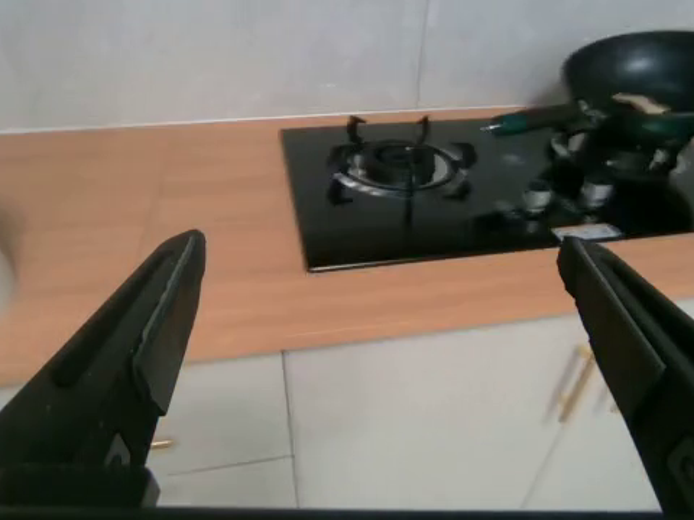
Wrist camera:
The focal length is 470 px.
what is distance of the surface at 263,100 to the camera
89.9 cm.
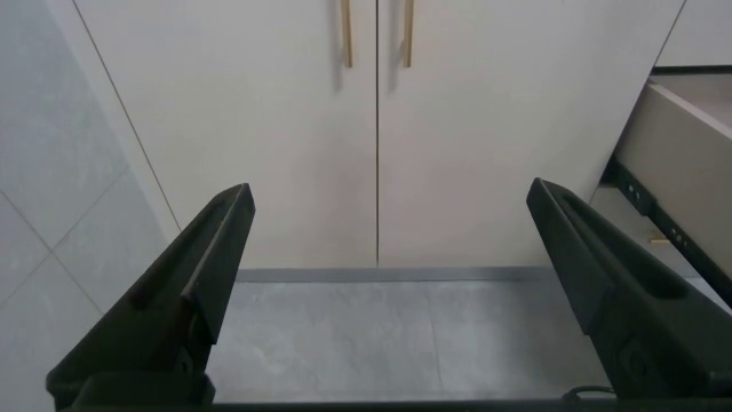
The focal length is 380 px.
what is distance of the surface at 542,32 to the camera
51.1 cm.
